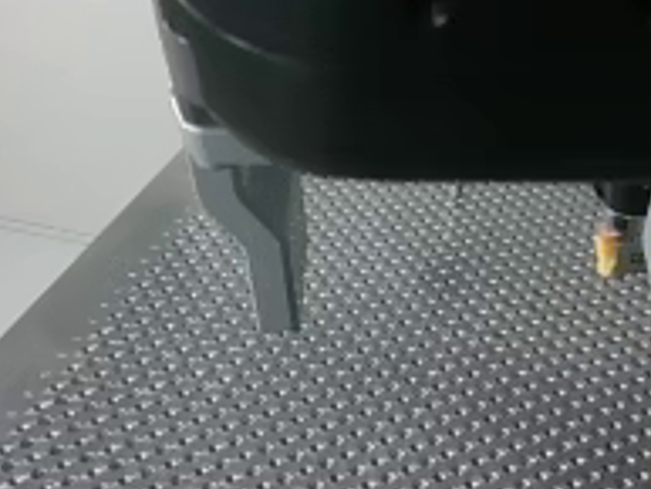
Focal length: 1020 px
Along the camera's viewing axis, the point at [568, 278] is 31in out.
Judging by eye, the point at [551, 406] is 27in from the camera.
The estimated depth of the point at [386, 487] from the camera is 24in.
The camera is separated from the point at [322, 453] by 25in.
As the crow flies, the point at [322, 453] to the point at [615, 409] is 8in.
Taking depth into account, the point at [386, 487] and the point at [568, 278] are 10in apart.
The actual distance between the point at [500, 197] and the point at [551, 406] is close to 10in.
Depth-wise, the point at [500, 197] exceeds the point at [615, 409] by 9in.
